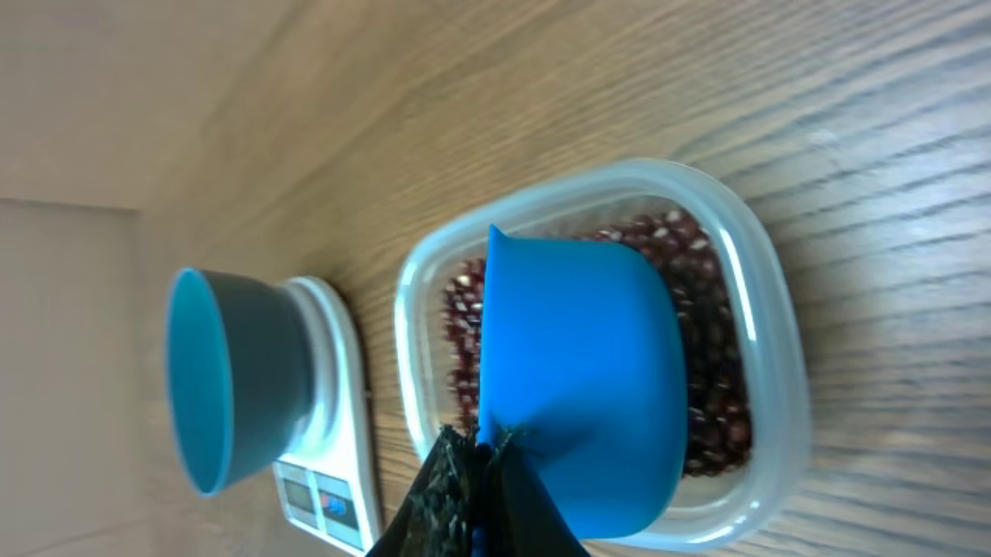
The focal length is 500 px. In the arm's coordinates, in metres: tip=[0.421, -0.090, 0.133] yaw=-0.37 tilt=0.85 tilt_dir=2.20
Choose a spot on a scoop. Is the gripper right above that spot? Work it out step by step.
Scoop: at (582, 361)
Where the gripper would land: (696, 381)
Offset right in the picture ~ 0.001 m
Offset up in the picture ~ 0.015 m
Picture right, in the arm's axes = (cos(yaw), sin(yaw)) = (cos(-0.37), sin(-0.37)) = (0.932, -0.362)
Picture up, in the arm's axes = (-sin(yaw), cos(yaw)) = (0.362, 0.932)
Move = offset right * picture right + offset up * picture up = 0.001 * (0.932, -0.362) + 0.015 * (0.362, 0.932) = (0.006, 0.014) m
Target = tip + move = (0.421, -0.090) + (0.006, 0.014) = (0.427, -0.076) m
Distance to move = sqrt(0.006**2 + 0.014**2) = 0.015 m
Lined up (within 0.02 m)? 0.015 < 0.02, so yes
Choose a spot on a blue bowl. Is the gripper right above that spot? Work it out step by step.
Blue bowl: at (239, 348)
Where the gripper would land: (696, 381)
Offset right in the picture ~ -0.273 m
Offset up in the picture ~ -0.015 m (measured parallel to the ground, though from here the point appears above the landing spot)
Picture right, in the arm's axes = (cos(yaw), sin(yaw)) = (cos(-0.37), sin(-0.37)) = (0.932, -0.362)
Picture up, in the arm's axes = (-sin(yaw), cos(yaw)) = (0.362, 0.932)
Move = offset right * picture right + offset up * picture up = -0.273 * (0.932, -0.362) + (-0.015) * (0.362, 0.932) = (-0.260, 0.085) m
Target = tip + move = (0.421, -0.090) + (-0.260, 0.085) = (0.161, -0.005) m
Distance to move = sqrt((-0.260)**2 + 0.085**2) = 0.274 m
Lined up (within 0.02 m)? 0.274 >= 0.02, so no
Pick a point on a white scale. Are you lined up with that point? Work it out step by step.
White scale: at (325, 471)
Where the gripper would land: (696, 381)
Offset right in the picture ~ -0.305 m
Offset up in the picture ~ -0.125 m
Picture right, in the arm's axes = (cos(yaw), sin(yaw)) = (cos(-0.37), sin(-0.37)) = (0.932, -0.362)
Picture up, in the arm's axes = (-sin(yaw), cos(yaw)) = (0.362, 0.932)
Move = offset right * picture right + offset up * picture up = -0.305 * (0.932, -0.362) + (-0.125) * (0.362, 0.932) = (-0.330, -0.006) m
Target = tip + move = (0.421, -0.090) + (-0.330, -0.006) = (0.091, -0.096) m
Distance to move = sqrt((-0.330)**2 + (-0.006)**2) = 0.330 m
Lined up (within 0.02 m)? 0.330 >= 0.02, so no
